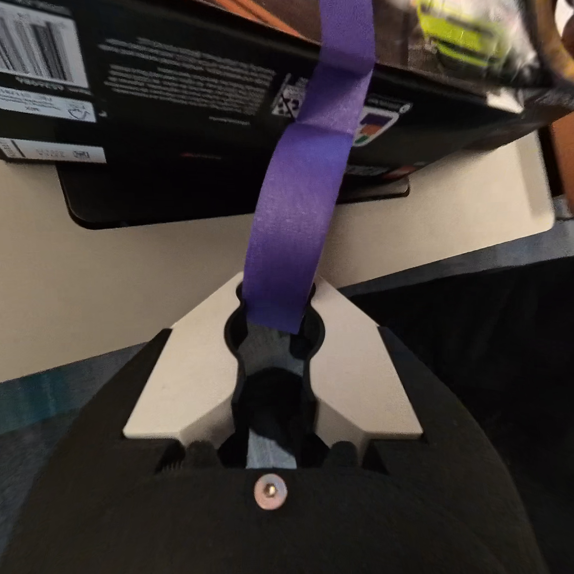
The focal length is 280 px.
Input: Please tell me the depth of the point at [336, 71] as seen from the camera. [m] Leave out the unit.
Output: 0.109
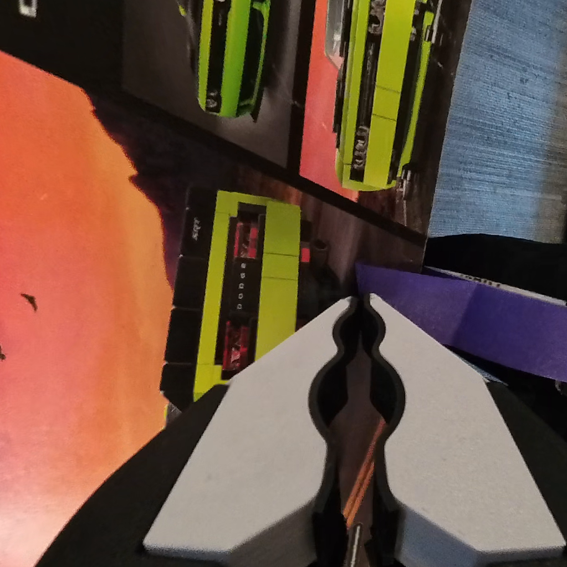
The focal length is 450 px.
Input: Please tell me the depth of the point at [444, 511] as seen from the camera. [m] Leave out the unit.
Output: 0.061
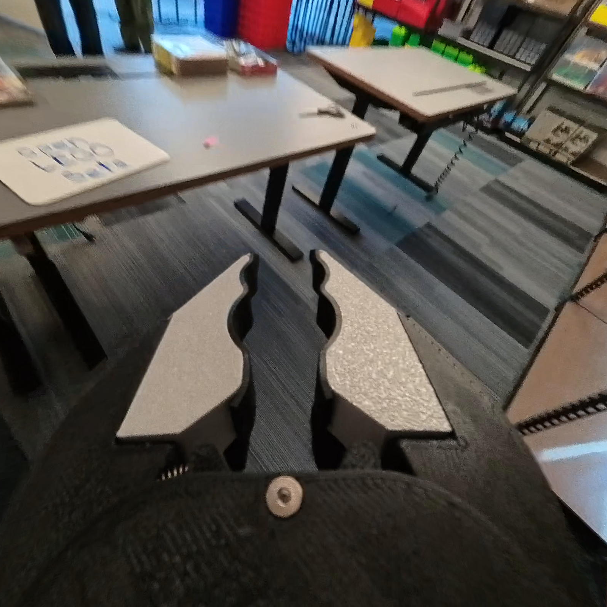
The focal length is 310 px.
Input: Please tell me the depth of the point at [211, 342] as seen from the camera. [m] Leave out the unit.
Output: 0.086
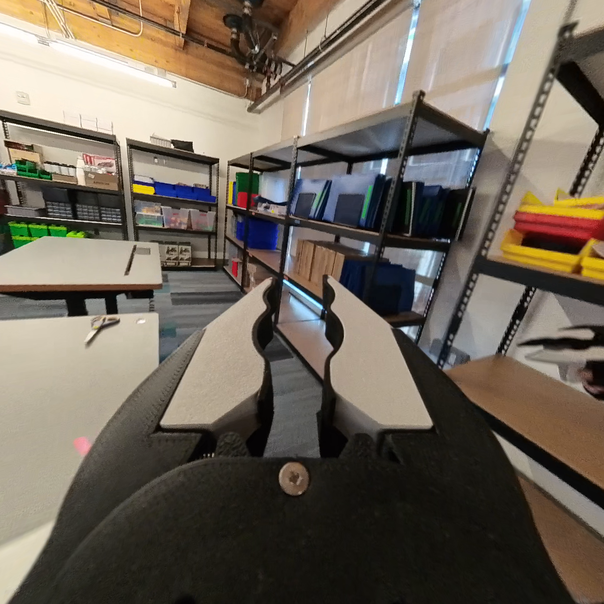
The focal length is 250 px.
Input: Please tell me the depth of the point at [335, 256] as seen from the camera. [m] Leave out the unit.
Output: 1.911
